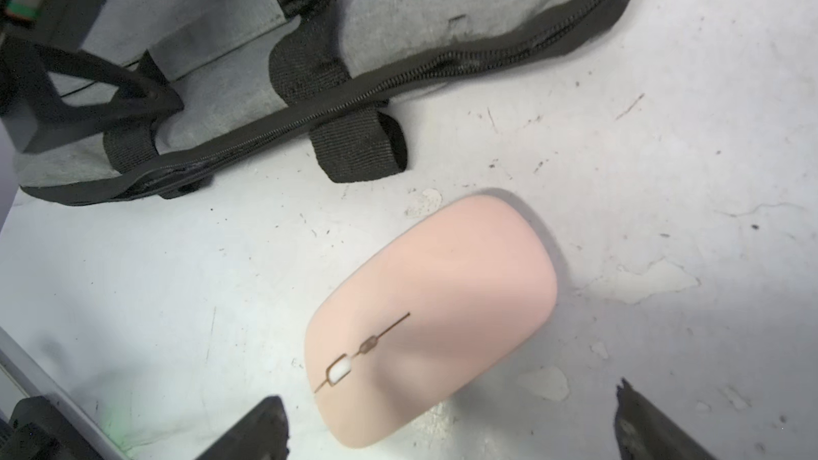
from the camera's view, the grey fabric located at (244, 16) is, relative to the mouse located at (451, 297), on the left.
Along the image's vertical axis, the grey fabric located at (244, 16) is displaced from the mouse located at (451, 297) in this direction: up.
